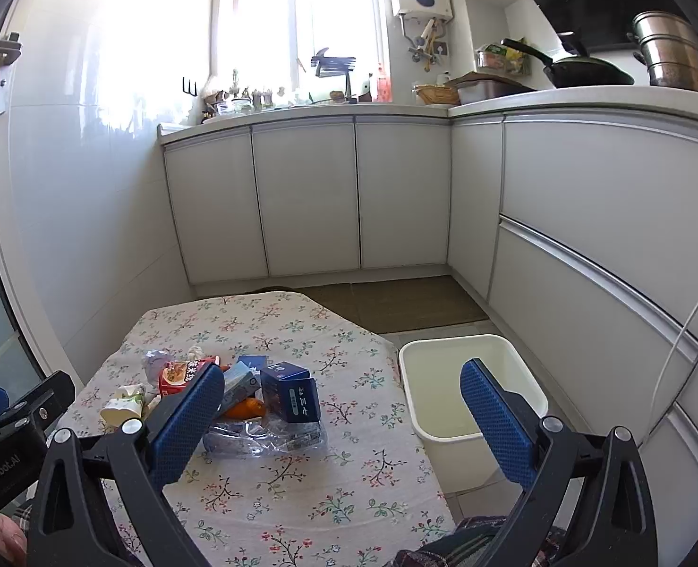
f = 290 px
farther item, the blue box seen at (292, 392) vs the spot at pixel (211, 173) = the spot at pixel (211, 173)
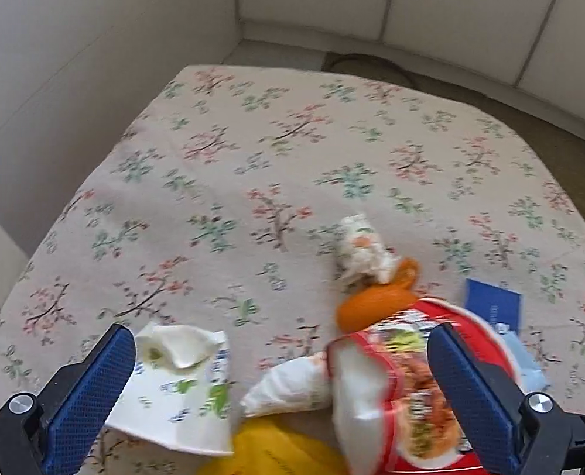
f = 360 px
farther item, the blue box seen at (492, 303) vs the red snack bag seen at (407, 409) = the blue box
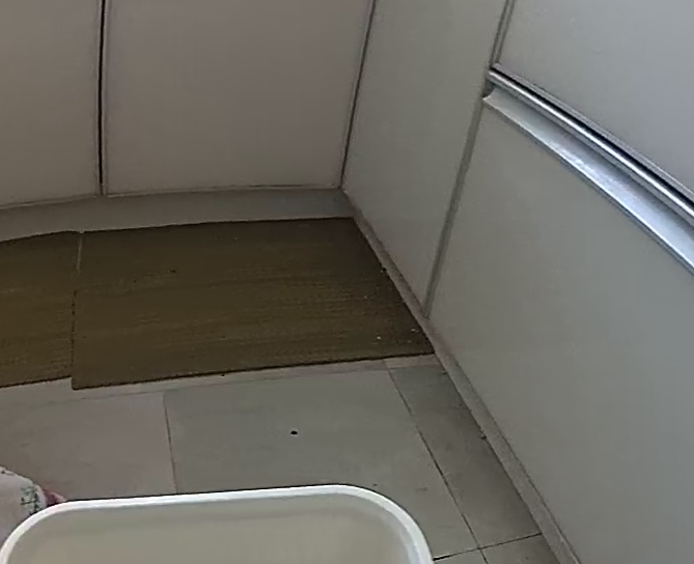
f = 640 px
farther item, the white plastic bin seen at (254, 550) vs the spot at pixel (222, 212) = the spot at pixel (222, 212)
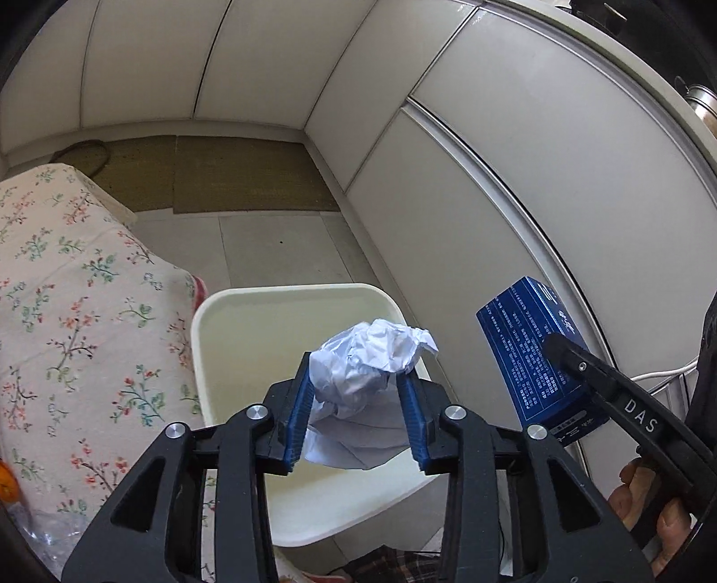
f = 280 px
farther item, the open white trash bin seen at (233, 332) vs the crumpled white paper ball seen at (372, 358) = the open white trash bin
